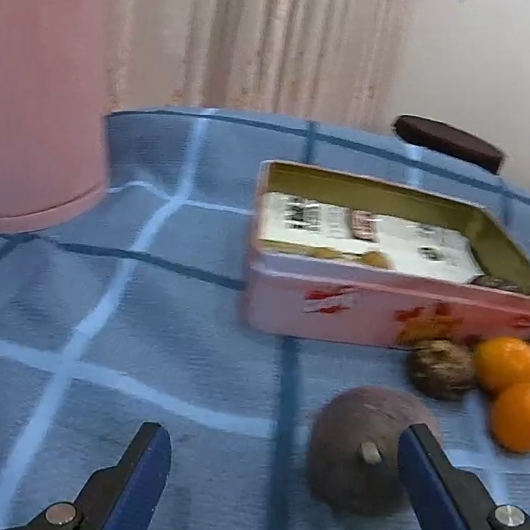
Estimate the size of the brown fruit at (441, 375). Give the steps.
Physical size ≈ 3.2 cm
Edges: (441, 338), (441, 400)
Size in pixels = 400 - 338 = 62 px
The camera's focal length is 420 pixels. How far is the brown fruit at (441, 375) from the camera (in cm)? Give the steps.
Distance = focal length · physical size / size in pixels = 420 · 3.2 / 62 = 21.7 cm
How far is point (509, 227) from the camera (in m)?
0.374
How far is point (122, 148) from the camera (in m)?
0.361
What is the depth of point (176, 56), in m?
1.003
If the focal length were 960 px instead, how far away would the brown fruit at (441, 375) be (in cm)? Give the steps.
Distance = focal length · physical size / size in pixels = 960 · 3.2 / 62 = 49.5 cm
